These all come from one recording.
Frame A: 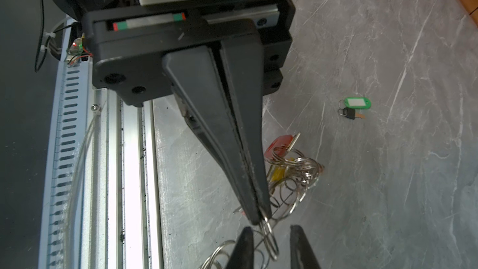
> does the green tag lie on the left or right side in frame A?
right
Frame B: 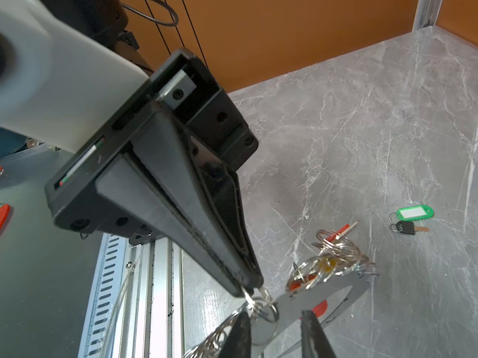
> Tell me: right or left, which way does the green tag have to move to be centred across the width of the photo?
left
